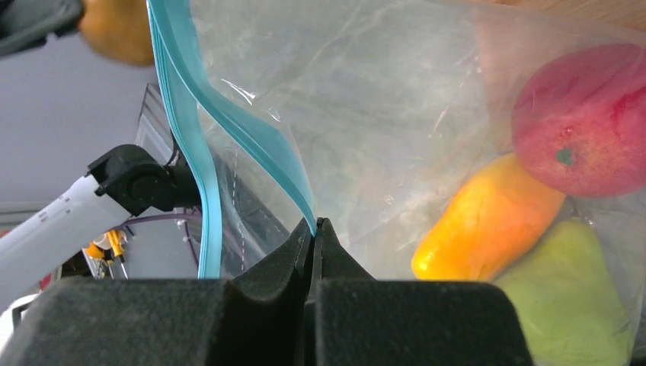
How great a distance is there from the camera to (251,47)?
454 millimetres

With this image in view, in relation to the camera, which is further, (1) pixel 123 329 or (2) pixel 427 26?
(2) pixel 427 26

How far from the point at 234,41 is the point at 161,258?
431 millimetres

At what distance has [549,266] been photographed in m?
0.215

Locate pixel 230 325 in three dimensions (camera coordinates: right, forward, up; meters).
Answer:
(-0.011, 0.036, -0.016)

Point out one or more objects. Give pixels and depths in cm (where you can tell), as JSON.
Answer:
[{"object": "red apple", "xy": [582, 123], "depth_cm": 20.0}, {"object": "clear bag", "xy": [366, 114]}, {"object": "teal zipper", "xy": [197, 175]}]

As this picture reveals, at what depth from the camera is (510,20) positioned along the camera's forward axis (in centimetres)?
24.1

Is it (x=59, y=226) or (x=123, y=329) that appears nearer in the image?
(x=123, y=329)

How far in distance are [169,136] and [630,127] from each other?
632mm

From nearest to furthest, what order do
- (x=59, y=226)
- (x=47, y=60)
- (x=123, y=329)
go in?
(x=123, y=329) → (x=59, y=226) → (x=47, y=60)

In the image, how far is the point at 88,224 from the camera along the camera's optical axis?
0.390 metres

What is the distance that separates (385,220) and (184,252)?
0.411 m

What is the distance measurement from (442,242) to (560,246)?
2.96 inches

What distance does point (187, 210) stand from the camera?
1.844 feet

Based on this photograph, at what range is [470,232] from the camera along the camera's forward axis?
223 millimetres

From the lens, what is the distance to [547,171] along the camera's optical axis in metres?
0.215

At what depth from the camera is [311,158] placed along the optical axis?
15.22 inches

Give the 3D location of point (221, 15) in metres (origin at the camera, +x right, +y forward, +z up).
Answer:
(-0.164, 0.500, 0.252)
